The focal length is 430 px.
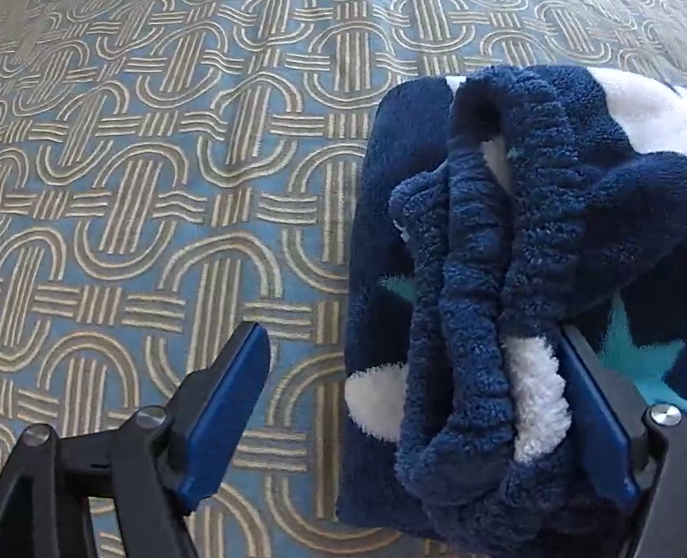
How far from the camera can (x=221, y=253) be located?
0.715 feet

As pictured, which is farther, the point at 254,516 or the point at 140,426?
the point at 254,516

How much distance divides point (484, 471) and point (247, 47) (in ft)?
0.977

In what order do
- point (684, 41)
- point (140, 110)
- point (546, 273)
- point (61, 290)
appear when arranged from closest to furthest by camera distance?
point (546, 273), point (61, 290), point (140, 110), point (684, 41)

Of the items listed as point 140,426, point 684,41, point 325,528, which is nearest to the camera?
point 140,426

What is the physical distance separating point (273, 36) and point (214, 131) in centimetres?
9.7

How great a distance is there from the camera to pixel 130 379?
193 millimetres

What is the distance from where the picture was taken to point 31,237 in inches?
8.60

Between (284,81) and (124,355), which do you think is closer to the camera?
(124,355)

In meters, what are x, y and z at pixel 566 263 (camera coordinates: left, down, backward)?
(-0.061, -0.003, -0.109)

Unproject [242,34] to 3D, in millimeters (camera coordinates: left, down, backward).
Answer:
(82, -178, -282)

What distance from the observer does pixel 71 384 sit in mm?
190

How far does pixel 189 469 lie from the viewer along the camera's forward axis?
0.078 m

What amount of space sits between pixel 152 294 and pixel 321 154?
0.122 meters

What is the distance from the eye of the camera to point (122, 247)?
21.8cm

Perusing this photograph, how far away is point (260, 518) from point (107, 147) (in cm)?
23.1

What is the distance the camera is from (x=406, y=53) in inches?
10.94

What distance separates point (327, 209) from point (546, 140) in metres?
0.133

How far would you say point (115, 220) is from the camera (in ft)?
0.735

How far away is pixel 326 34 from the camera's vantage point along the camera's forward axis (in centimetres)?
28.5

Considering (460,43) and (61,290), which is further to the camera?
(460,43)

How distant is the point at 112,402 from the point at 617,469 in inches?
8.18

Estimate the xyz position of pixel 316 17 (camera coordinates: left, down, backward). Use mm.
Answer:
(27, -199, -292)
